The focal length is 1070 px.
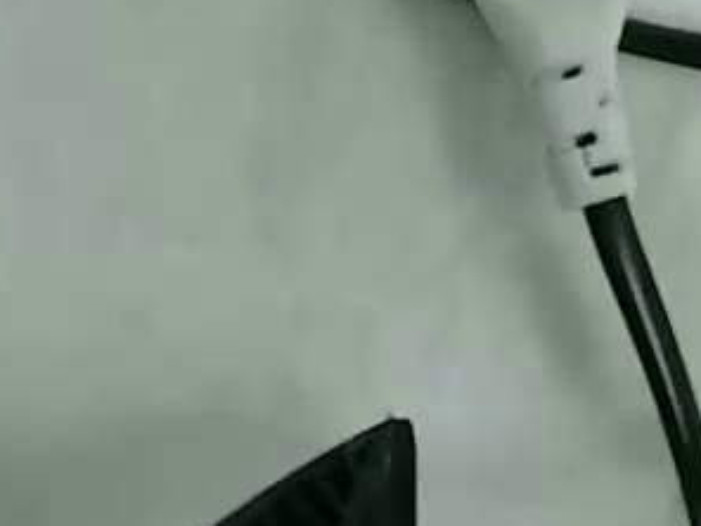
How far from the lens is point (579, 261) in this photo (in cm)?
13.6

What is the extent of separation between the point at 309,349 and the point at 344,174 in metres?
0.02

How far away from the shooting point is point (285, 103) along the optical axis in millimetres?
140

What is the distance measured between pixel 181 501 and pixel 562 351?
53 mm

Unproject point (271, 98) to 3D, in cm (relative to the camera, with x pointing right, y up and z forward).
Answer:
(-1.0, 2.1, 14.0)

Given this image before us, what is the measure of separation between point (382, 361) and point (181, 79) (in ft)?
0.14

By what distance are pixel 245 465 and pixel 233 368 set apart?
0.042 feet

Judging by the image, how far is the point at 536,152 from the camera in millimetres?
137

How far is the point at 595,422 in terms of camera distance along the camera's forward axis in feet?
0.45

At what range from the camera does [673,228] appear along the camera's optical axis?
134 mm

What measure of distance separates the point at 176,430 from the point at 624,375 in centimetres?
5.8

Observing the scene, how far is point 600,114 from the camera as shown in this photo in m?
0.13

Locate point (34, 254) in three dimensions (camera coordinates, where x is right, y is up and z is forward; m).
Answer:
(-0.040, 0.001, 0.143)

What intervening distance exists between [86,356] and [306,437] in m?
0.03

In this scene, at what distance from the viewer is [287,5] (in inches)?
5.50

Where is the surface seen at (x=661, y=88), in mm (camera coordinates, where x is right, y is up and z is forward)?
(39, 22, 134)

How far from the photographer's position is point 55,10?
0.14 meters

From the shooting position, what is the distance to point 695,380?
135 millimetres
